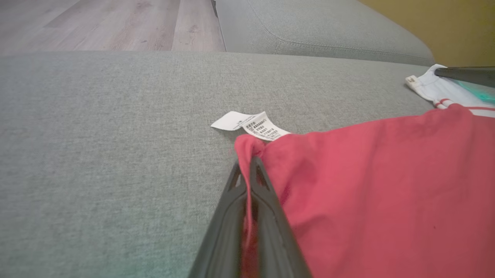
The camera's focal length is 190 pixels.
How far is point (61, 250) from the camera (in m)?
0.082
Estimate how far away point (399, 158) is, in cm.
14.1
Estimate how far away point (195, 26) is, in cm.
121.1
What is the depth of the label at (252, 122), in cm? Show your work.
Actual size: about 5.0 cm
Edge pixels: (223, 115), (287, 131)
Apparent size = sqrt((287 - 223)^2 + (131 - 115)^2) = 66 px
Distance = focal length * actual size / apparent size = 190 * 5.0 / 66 = 14.4 cm
